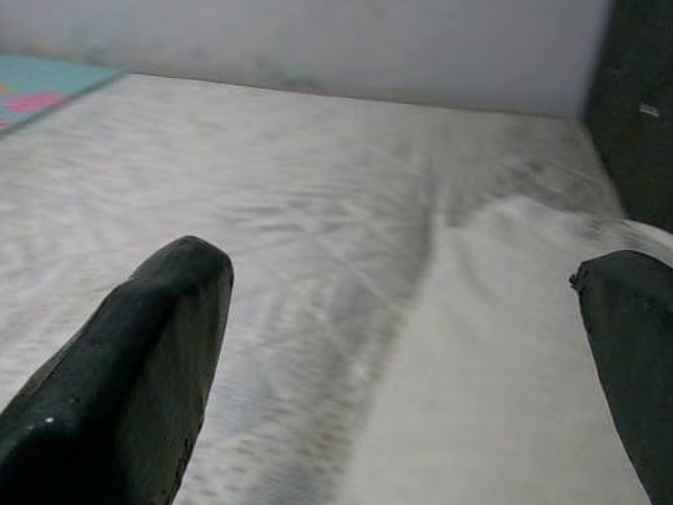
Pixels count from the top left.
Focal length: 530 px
camera depth of the spot at x=316, y=232:
826 mm
the spot at x=410, y=279–the spot at x=231, y=234 distance:
283 mm
the spot at x=108, y=315 depth (from camera):
71 mm
depth to the spot at x=410, y=279:
732 mm
measured distance the spot at x=288, y=180 to the spot at x=154, y=357:
915 mm
